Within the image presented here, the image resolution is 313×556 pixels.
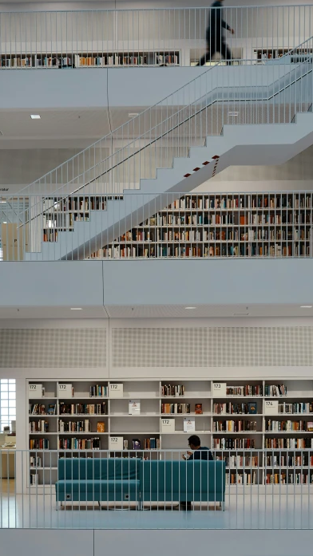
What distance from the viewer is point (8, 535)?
27.8ft

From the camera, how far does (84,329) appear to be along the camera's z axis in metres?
11.7

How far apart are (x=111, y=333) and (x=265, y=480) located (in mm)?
3507

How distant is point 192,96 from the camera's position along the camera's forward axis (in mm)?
10511

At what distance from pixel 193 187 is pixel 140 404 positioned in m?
3.90

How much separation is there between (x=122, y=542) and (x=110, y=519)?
404 mm

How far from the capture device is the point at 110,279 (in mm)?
9315

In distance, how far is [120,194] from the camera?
31.5 ft

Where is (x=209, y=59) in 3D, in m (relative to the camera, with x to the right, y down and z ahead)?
(0.88, -3.63, 11.25)

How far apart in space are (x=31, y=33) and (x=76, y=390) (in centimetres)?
645

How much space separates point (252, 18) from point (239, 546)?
8.88 m

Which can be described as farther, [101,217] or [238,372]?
[238,372]

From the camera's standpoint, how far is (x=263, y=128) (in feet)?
31.7

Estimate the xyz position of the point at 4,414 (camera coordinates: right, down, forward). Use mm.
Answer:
(-3884, 3486, 17229)

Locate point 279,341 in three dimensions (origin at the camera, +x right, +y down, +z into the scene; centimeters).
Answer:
(212, 110, 1166)

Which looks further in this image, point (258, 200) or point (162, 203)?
point (258, 200)

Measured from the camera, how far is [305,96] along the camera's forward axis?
10175mm

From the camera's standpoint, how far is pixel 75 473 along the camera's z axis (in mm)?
9313

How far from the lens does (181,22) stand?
40.7 ft

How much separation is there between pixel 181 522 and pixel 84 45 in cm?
839
